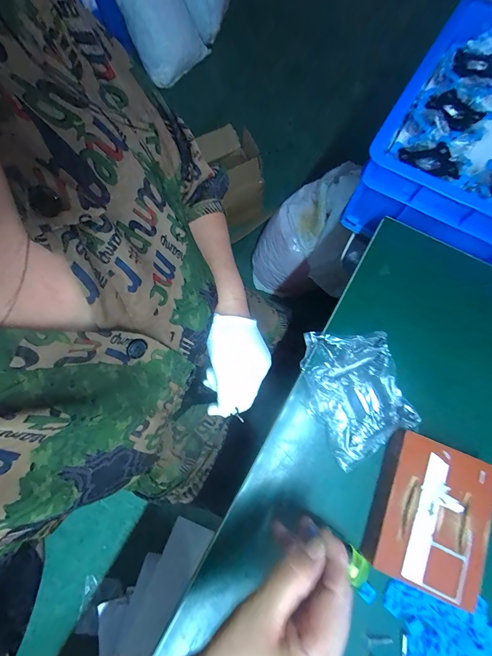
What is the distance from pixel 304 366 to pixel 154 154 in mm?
275

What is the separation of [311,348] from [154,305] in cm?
20.8

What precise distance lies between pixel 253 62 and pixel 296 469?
5.613ft

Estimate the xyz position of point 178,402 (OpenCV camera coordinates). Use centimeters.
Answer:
(-8.4, 9.3, 34.4)

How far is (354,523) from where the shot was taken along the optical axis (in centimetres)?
29.2

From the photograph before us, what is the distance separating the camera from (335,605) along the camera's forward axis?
19.0 cm

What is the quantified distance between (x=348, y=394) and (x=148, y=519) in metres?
0.982

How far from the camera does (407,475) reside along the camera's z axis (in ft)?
0.957

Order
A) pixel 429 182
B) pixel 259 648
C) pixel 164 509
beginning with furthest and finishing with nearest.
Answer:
pixel 164 509 > pixel 429 182 > pixel 259 648

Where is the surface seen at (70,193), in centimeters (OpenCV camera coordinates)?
(-10.1, -7.8, 15.9)

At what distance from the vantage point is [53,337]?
0.531 feet

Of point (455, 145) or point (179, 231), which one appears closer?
point (179, 231)

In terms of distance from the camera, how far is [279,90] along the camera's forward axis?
1257mm

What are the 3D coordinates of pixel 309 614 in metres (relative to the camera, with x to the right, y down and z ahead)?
(0.044, 0.196, 0.188)

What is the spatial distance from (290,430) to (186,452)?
0.208 m

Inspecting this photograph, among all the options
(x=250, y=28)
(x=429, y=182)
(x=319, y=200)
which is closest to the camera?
(x=429, y=182)

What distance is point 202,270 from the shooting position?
0.288 metres

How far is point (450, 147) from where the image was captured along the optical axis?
42.0 centimetres

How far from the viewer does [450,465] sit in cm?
29.3

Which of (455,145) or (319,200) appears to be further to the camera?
(319,200)

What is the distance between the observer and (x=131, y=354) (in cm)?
22.3

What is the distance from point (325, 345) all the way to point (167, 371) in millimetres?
203

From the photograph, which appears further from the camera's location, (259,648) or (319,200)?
(319,200)
